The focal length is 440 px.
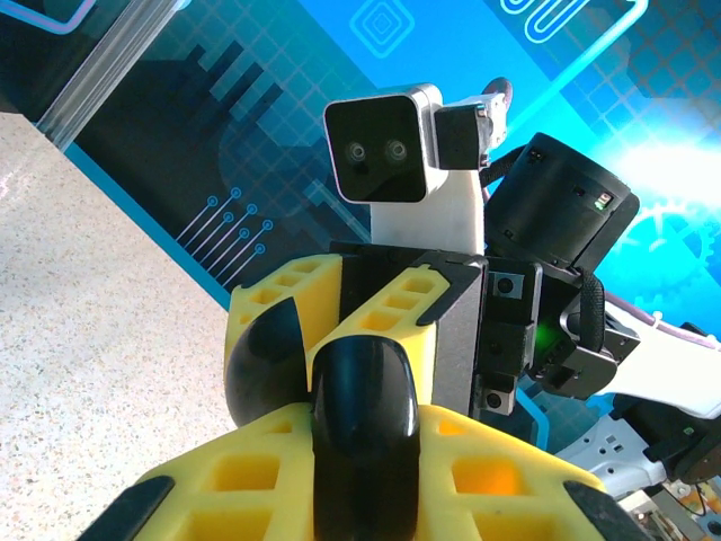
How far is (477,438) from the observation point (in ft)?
0.239

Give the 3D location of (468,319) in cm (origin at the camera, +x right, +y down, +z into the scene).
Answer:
(3.3, 1.5, 13.6)

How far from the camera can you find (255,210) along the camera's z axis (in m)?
0.725

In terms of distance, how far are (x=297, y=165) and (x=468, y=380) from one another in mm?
611

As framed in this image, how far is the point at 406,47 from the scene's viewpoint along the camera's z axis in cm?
64.7

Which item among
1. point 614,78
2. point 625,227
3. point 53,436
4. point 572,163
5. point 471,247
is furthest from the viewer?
point 614,78

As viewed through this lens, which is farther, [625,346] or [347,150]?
[625,346]

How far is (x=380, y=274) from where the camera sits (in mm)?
181

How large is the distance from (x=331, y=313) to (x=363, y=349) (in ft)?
0.274

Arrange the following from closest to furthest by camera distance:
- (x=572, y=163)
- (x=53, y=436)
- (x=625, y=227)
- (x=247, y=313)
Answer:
1. (x=247, y=313)
2. (x=572, y=163)
3. (x=625, y=227)
4. (x=53, y=436)

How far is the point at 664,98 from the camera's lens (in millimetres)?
631

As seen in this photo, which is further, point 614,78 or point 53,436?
point 614,78

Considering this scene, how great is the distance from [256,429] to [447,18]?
27.40 inches

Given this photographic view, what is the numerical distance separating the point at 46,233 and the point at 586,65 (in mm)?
751

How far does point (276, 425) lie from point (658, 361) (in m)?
0.338

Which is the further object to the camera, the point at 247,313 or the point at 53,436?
the point at 53,436

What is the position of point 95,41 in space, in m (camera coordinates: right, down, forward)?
(-0.390, -0.336, 0.638)

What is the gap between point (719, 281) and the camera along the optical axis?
69.0 centimetres

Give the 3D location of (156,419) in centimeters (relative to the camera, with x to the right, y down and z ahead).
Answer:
(-20.8, 15.2, 44.2)

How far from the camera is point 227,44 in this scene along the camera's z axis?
0.666m

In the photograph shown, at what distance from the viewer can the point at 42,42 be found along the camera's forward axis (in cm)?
57.2

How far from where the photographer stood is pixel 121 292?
0.537 metres

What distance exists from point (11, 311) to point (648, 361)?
1.776ft
